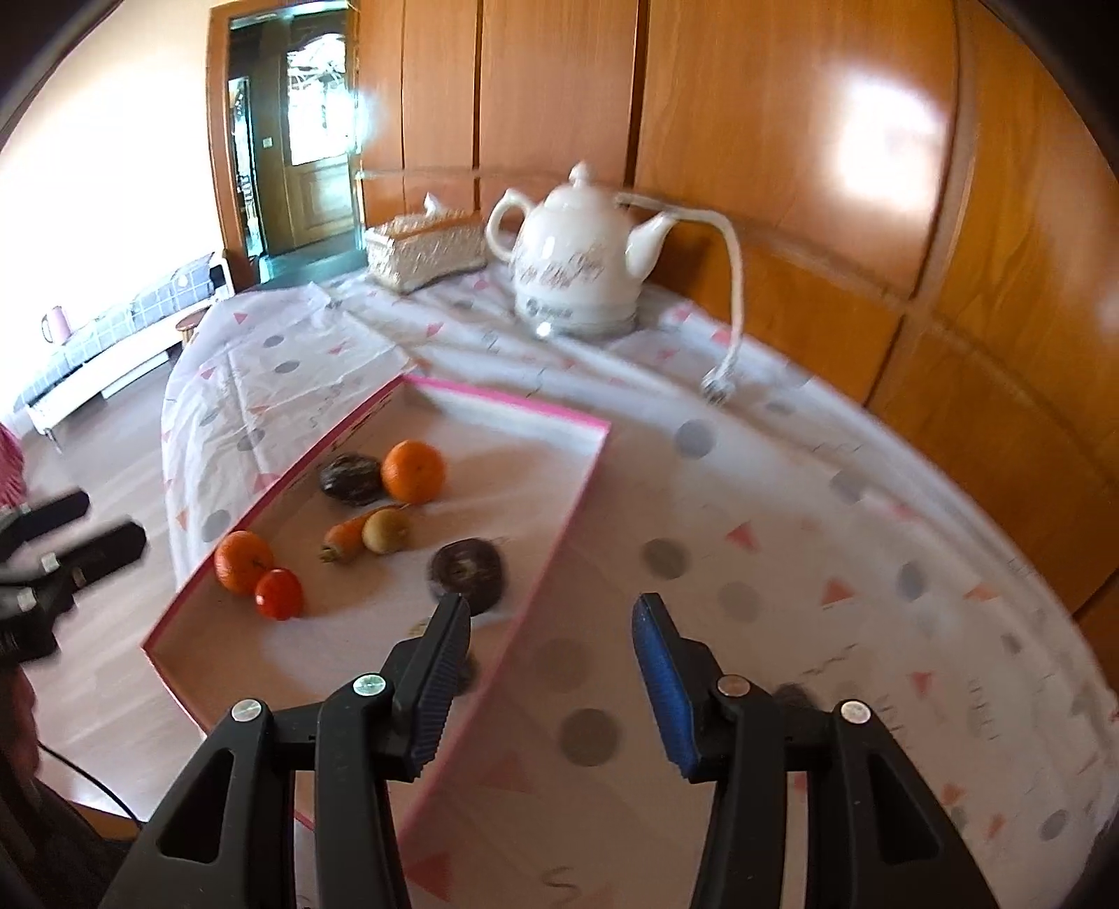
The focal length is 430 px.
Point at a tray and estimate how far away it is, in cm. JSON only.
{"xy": [522, 459], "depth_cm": 31.3}
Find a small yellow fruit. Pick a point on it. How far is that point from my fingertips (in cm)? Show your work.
Where the fingertips would meet: pixel (554, 606), depth ≈ 12.9 cm
Small yellow fruit: pixel (386, 531), depth ≈ 23.7 cm
Ahead = object depth - fingertip depth = 23.7 - 12.9 = 10.8 cm
Right of the fingertips ≈ -9.7 cm
Down from the fingertips ≈ -1.1 cm
Straight-line distance = sqrt(ahead^2 + right^2 + down^2) = sqrt(10.8^2 + (-9.7)^2 + (-1.1)^2) = 14.6 cm
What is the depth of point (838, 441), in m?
0.346
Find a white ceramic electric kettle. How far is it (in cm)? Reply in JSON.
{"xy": [580, 260], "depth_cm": 39.5}
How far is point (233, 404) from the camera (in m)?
0.366
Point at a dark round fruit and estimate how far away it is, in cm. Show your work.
Pixel: (468, 566)
Edges: (428, 577), (504, 577)
Span in pixels = 504 - 428 = 76 px
Actual span ≈ 4.1 cm
Distance = focal length * actual span / span in pixels = 430 * 4.1 / 76 = 23.2 cm
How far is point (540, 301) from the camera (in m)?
0.440
